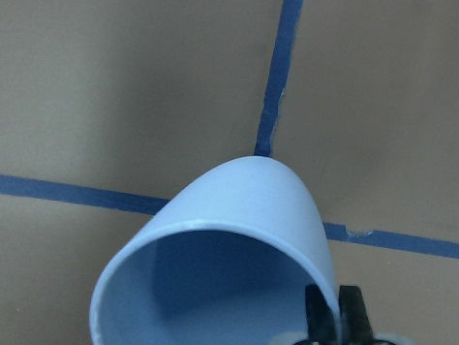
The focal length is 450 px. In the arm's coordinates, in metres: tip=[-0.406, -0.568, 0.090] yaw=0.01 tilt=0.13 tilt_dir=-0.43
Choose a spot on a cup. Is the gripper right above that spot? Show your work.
Cup: at (211, 278)
Where the gripper would land: (300, 227)
Offset right in the picture ≈ -0.046 m
Offset up in the picture ≈ -0.007 m
Picture right, in the arm's axes = (cos(yaw), sin(yaw)) = (cos(0.01), sin(0.01)) = (1.000, 0.010)
Picture up, in the arm's axes = (-sin(yaw), cos(yaw)) = (-0.010, 1.000)
Move = offset right × picture right + offset up × picture up = -0.046 × (1.000, 0.010) + (-0.007) × (-0.010, 1.000) = (-0.046, -0.007) m
New position = tip + move = (-0.406, -0.568) + (-0.046, -0.007) = (-0.452, -0.575) m
Length of the move = √((-0.046)² + (-0.007)²) = 0.047 m
Lined up (within 0.02 m)? 0.047 ≥ 0.02, so no
